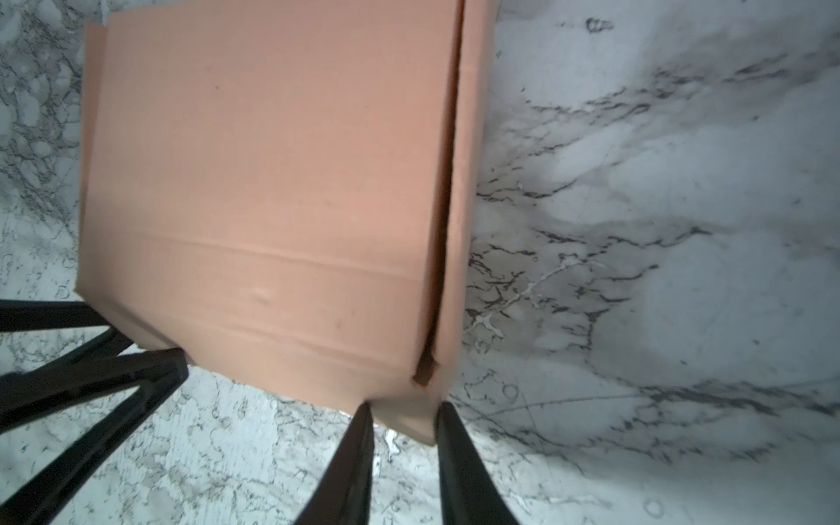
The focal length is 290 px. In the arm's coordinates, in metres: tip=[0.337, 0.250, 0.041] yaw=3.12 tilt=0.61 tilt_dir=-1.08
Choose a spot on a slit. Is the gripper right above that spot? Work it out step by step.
Slit: at (427, 365)
Where the gripper would land: (404, 419)
Gap right in the image ≈ 0.012 m
Gap up in the image ≈ 0.020 m
Image right, in the arm's axes = (cos(yaw), sin(yaw)) = (cos(3.12), sin(3.12)) = (-1.000, 0.022)
Image up, in the arm's axes = (-sin(yaw), cos(yaw)) = (-0.022, -1.000)
Move = gap right · image right + gap up · image up = 0.012 · (-1.000, 0.022) + 0.020 · (-0.022, -1.000) = (-0.012, -0.020) m
New position = tip + move = (0.337, 0.250) + (-0.012, -0.020) = (0.325, 0.230) m
Length of the move = √((-0.012)² + (-0.020)²) = 0.023 m
Lined up (within 0.02 m)? 0.023 ≥ 0.02, so no
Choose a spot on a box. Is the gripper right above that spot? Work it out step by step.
Box: at (281, 126)
Where the gripper would land: (404, 419)
Gap right in the image ≈ -0.032 m
Gap up in the image ≈ 0.085 m
Image right, in the arm's axes = (cos(yaw), sin(yaw)) = (cos(3.12), sin(3.12)) = (-1.000, 0.022)
Image up, in the arm's axes = (-sin(yaw), cos(yaw)) = (-0.022, -1.000)
Move = gap right · image right + gap up · image up = -0.032 · (-1.000, 0.022) + 0.085 · (-0.022, -1.000) = (0.030, -0.086) m
New position = tip + move = (0.337, 0.250) + (0.030, -0.086) = (0.367, 0.164) m
Length of the move = √(0.030² + (-0.086)²) = 0.091 m
Lined up (within 0.02 m)? 0.091 ≥ 0.02, so no
